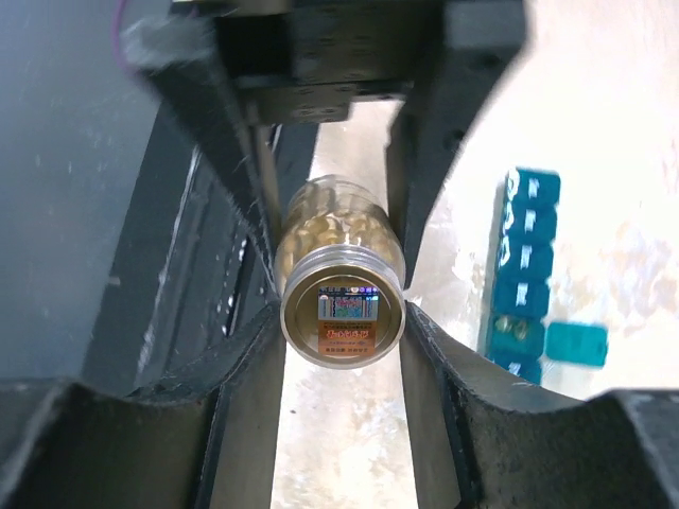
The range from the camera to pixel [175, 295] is 34.6cm.
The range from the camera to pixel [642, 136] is 34.3cm.
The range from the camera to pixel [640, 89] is 35.1cm.
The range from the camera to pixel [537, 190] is 31.8cm.
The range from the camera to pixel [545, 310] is 30.1cm.
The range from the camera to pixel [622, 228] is 33.1cm.
